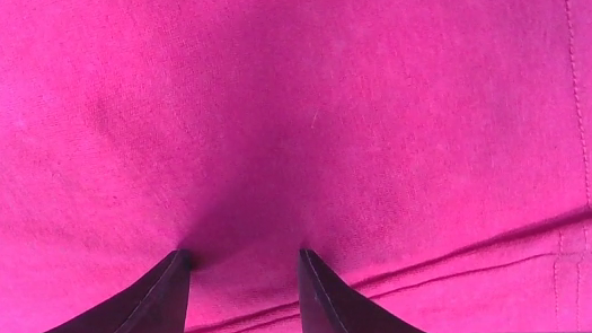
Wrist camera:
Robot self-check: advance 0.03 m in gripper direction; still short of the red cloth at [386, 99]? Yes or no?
No
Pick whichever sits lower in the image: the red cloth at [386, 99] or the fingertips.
The fingertips
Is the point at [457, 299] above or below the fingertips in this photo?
Below
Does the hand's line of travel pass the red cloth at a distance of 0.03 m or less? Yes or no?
No
